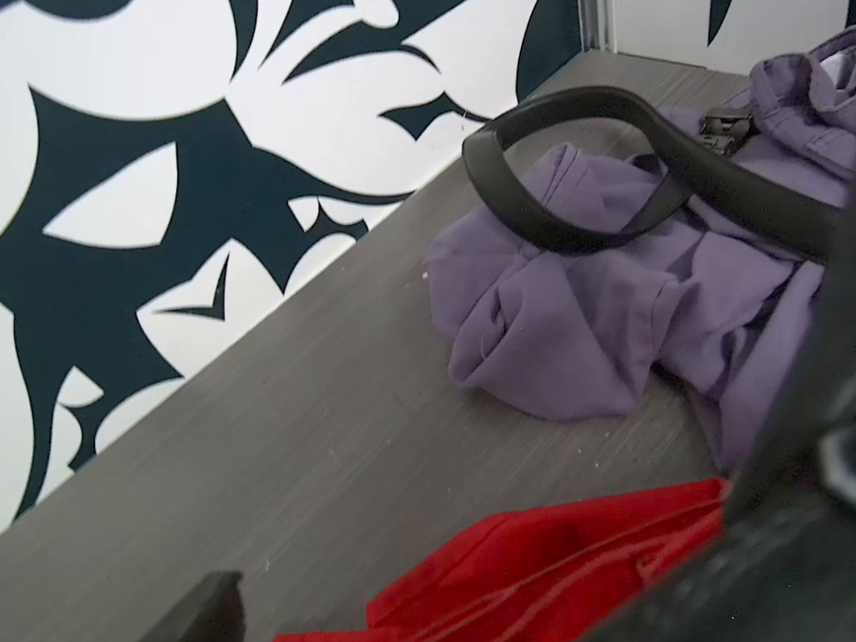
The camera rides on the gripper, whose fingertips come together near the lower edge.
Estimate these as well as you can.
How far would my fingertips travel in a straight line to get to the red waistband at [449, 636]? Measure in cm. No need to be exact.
2 cm.
